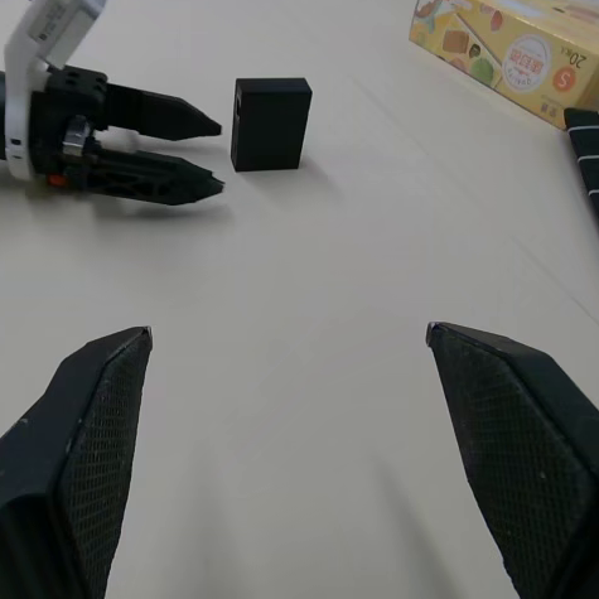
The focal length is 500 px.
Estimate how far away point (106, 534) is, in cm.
7.3
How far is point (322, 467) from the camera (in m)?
0.185
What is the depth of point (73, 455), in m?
0.061
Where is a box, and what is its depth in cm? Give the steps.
Position in the image: (271, 121)
Edges: (271, 78), (271, 169)
Size in the image = 169 − 78 = 91 px
Physical size ≈ 5.4 cm
Depth = focal length × physical size ÷ size in the image = 500 × 5.4 ÷ 91 = 29.7 cm
